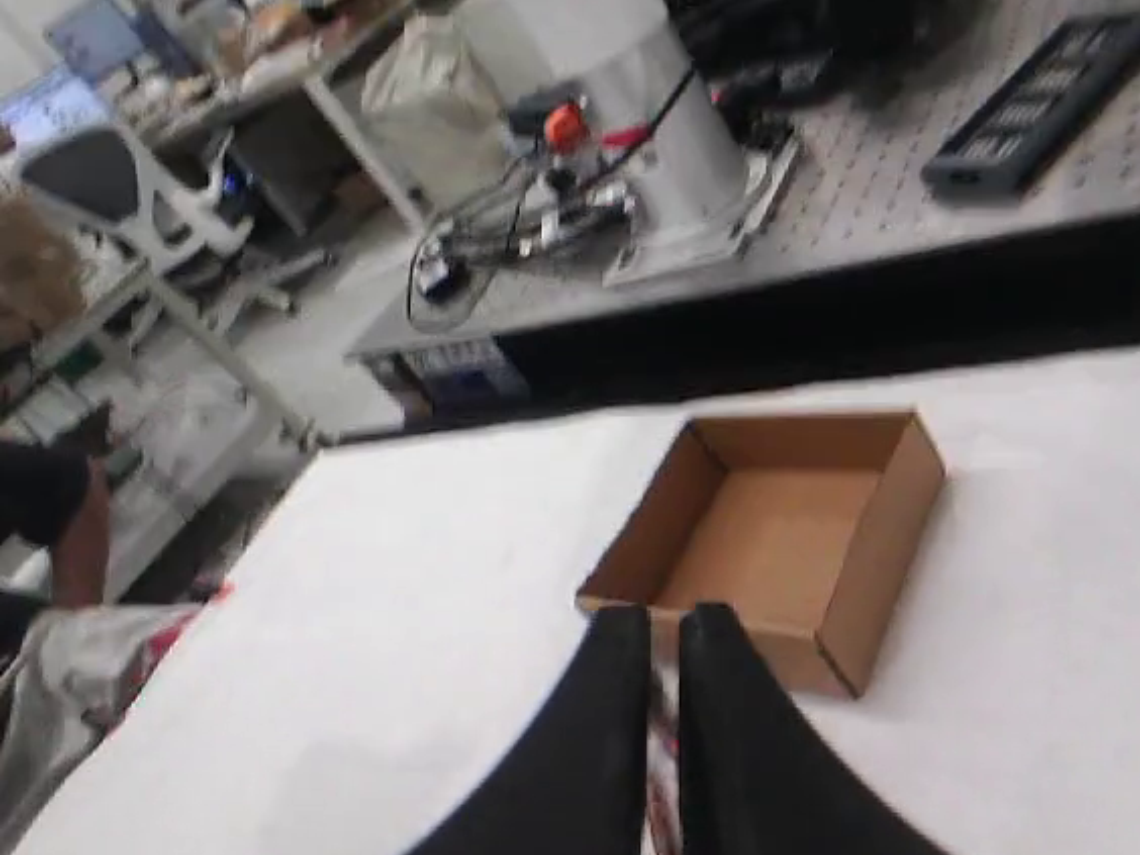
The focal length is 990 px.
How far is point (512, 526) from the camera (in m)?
0.696
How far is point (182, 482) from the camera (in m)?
2.293
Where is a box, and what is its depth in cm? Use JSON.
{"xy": [789, 518], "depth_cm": 56.3}
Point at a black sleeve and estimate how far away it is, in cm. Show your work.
Pixel: (43, 480)
Edges: (33, 543), (46, 449)
Size in the image = √((46 − 33)² + (543 − 449)²) = 95 px
True size ≈ 11.8 cm
Distance from the camera = focal length × true size ÷ size in the image = 990 × 11.8 ÷ 95 = 123.0 cm
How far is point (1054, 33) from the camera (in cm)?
70.6
